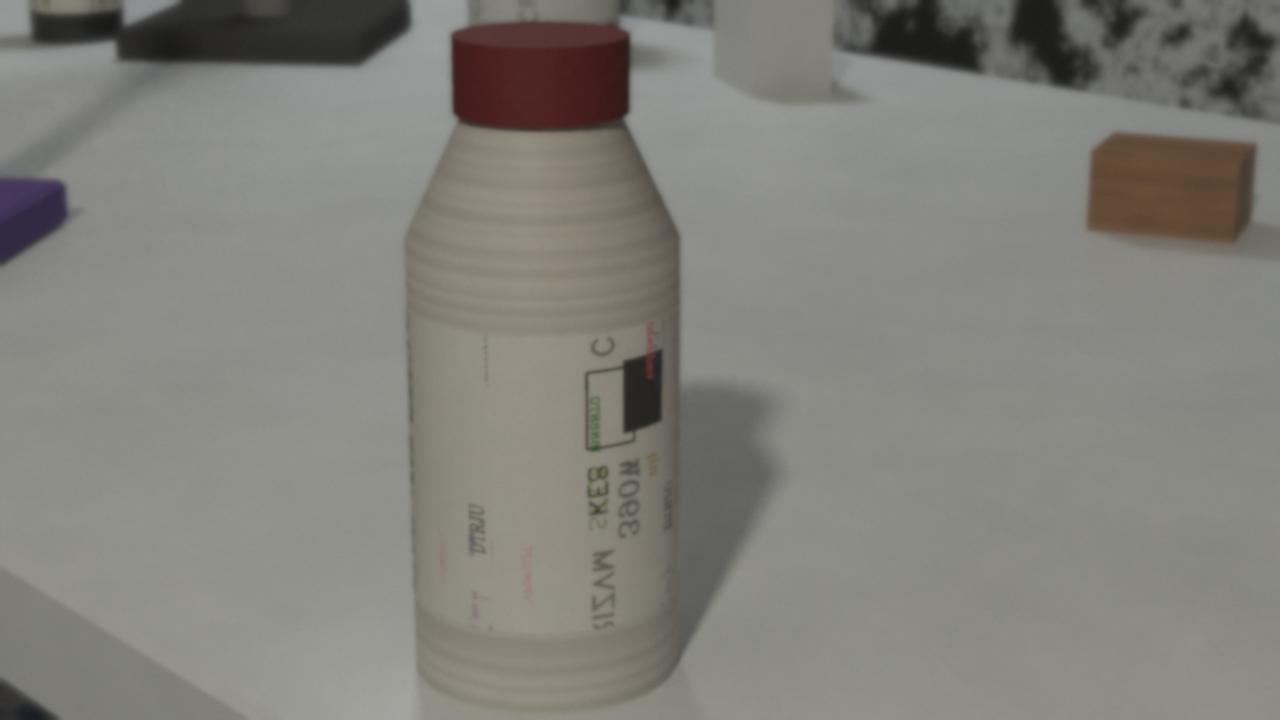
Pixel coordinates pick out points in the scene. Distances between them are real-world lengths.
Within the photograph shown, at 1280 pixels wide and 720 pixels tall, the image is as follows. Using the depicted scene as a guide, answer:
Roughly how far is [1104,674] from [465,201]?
142mm

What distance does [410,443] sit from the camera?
1.286 ft

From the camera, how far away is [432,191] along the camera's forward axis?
378mm

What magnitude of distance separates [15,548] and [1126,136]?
0.42 meters

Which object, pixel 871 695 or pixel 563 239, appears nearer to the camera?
pixel 563 239

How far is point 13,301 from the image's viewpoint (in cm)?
64.2

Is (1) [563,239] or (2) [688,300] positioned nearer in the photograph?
(1) [563,239]

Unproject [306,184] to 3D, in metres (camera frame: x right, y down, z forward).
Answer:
(-0.116, -0.061, 0.790)

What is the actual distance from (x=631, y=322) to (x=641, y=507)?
0.03m

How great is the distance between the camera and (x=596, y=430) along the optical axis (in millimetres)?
374

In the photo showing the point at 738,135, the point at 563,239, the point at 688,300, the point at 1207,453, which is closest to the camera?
the point at 563,239

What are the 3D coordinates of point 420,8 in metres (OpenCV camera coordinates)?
(-0.117, -0.187, 1.209)

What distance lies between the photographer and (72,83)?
0.98 metres

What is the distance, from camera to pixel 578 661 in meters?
0.39

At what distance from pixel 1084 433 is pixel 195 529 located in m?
0.21

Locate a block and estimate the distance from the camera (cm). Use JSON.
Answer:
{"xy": [1171, 186], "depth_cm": 71.3}

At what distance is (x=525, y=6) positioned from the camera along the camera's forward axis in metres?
1.04

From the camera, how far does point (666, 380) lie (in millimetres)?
384
